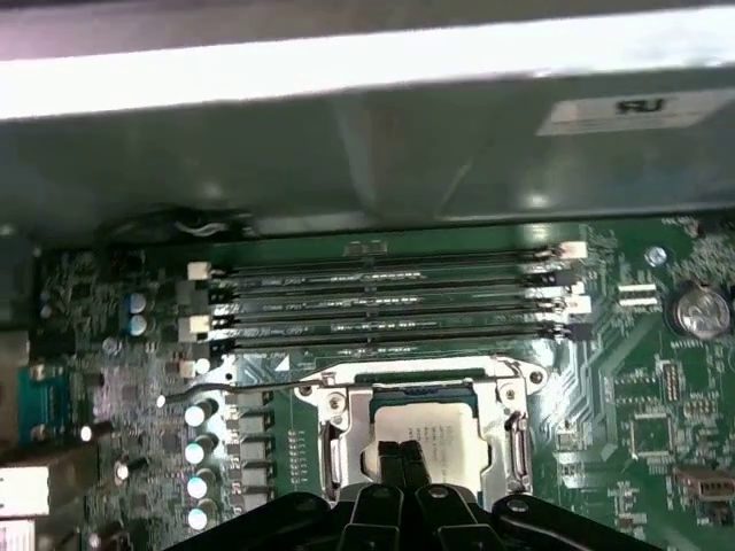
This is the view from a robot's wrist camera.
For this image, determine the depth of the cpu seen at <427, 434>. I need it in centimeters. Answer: The camera is separated from the cpu seen at <427, 434> by 17.6 centimeters.
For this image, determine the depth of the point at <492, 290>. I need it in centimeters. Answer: The camera is separated from the point at <492, 290> by 18.4 centimeters.
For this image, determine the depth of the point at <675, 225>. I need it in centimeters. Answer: The camera is separated from the point at <675, 225> by 18.5 centimeters.
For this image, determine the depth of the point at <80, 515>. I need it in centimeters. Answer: The camera is separated from the point at <80, 515> by 18.6 centimeters.
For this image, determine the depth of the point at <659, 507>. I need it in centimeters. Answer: The camera is separated from the point at <659, 507> by 18.1 centimeters.
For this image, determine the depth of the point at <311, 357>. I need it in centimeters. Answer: The camera is separated from the point at <311, 357> by 18.7 centimeters.
